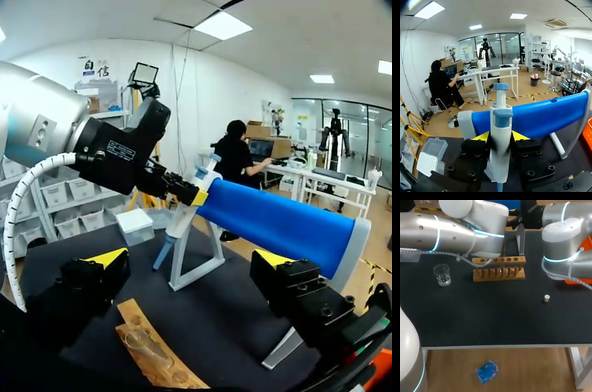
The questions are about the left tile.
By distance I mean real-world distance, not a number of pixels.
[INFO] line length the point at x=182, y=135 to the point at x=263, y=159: 1.34 metres.
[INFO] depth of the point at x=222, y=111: 2.95 metres.
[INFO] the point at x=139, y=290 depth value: 0.36 metres.
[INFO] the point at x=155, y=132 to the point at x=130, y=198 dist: 2.10 metres.
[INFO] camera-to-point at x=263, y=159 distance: 1.87 metres.
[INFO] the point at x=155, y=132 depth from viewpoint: 0.17 metres.
